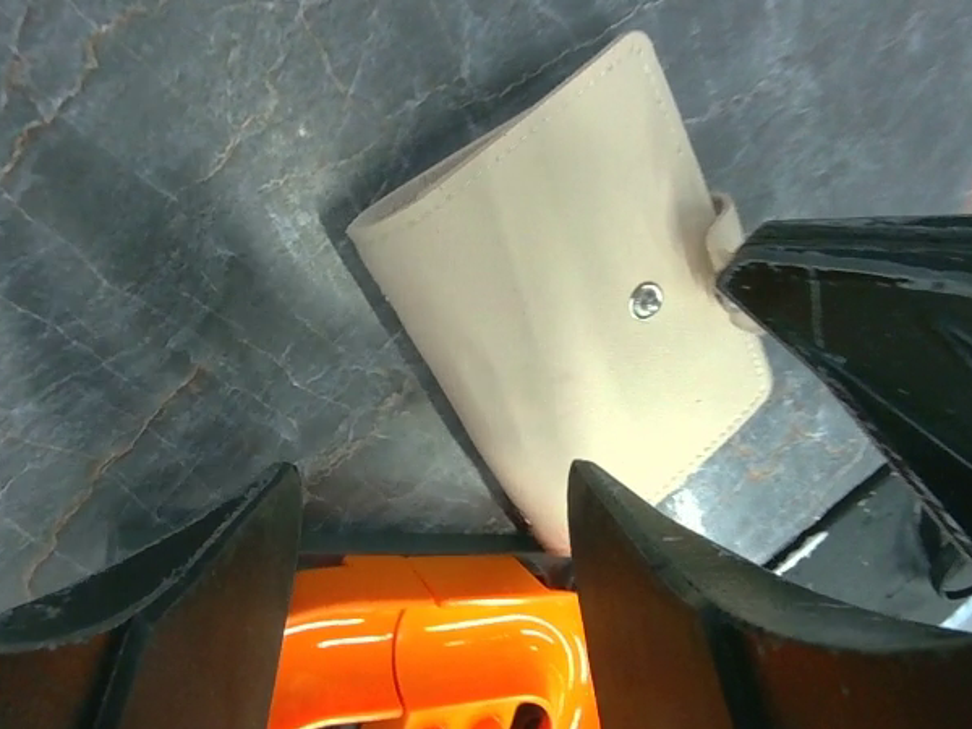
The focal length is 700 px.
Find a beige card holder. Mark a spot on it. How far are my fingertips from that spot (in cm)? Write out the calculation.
Where the fingertips would meet: at (431, 479), depth ≈ 14.9 cm
Beige card holder: at (527, 250), depth ≈ 14.2 cm
Ahead = object depth - fingertip depth = 14.2 - 14.9 = -0.7 cm
Right of the fingertips ≈ 2.0 cm
Down from the fingertips ≈ -4.7 cm
Total distance = sqrt(ahead^2 + right^2 + down^2) = sqrt((-0.7)^2 + 2.0^2 + (-4.7)^2) = 5.2 cm
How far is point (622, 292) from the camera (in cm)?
15.6
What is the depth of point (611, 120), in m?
0.140
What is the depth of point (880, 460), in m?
0.267
